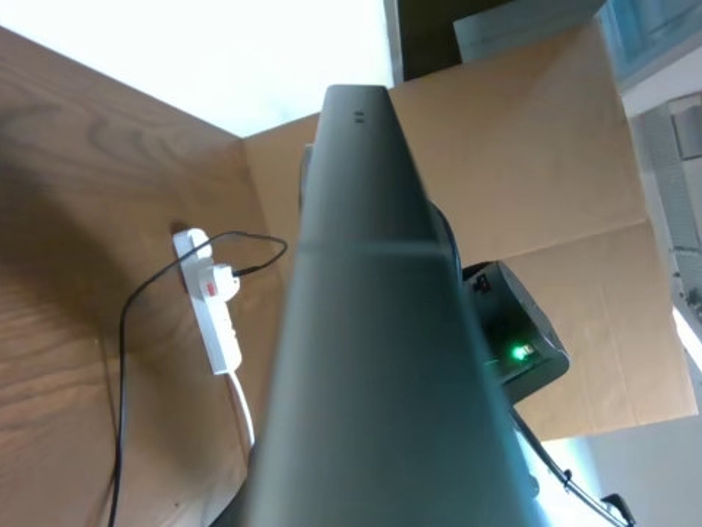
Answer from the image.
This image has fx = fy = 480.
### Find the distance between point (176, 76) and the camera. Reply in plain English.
I'd estimate 66.0cm.

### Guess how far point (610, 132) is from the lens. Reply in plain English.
92.9cm, roughly.

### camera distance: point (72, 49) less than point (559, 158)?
yes

